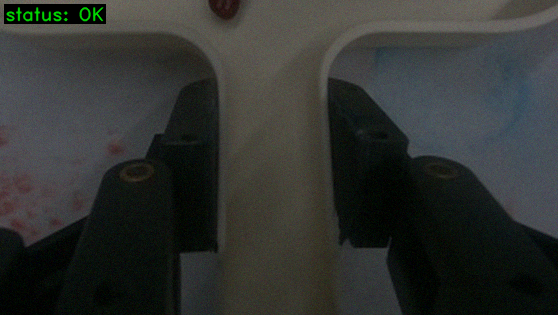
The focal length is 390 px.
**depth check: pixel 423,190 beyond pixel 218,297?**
no

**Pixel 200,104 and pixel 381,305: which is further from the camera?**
pixel 381,305

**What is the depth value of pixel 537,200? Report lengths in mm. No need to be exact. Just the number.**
118

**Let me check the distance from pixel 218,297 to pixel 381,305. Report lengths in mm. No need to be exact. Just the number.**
49

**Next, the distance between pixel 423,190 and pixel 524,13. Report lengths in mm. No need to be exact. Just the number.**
69

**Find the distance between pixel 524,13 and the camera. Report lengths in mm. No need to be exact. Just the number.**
101

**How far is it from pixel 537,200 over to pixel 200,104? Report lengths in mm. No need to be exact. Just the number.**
100

